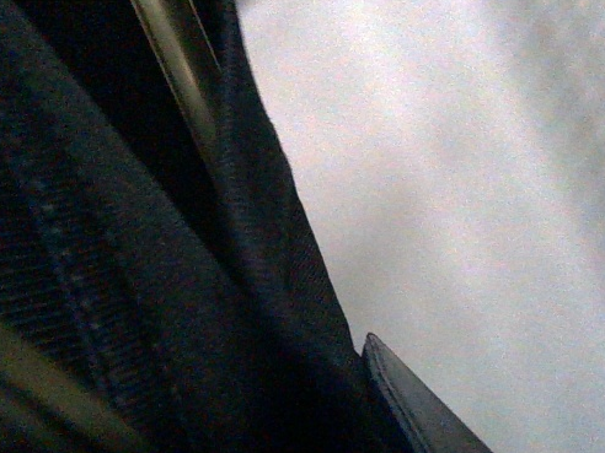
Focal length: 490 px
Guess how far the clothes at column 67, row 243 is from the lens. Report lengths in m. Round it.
0.06 meters
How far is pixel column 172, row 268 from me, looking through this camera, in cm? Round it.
7 centimeters
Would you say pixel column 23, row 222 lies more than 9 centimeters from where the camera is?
No
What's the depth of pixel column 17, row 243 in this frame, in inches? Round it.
2 inches
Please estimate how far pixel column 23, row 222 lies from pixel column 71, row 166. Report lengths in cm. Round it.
1 centimeter
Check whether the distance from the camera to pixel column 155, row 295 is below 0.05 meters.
No
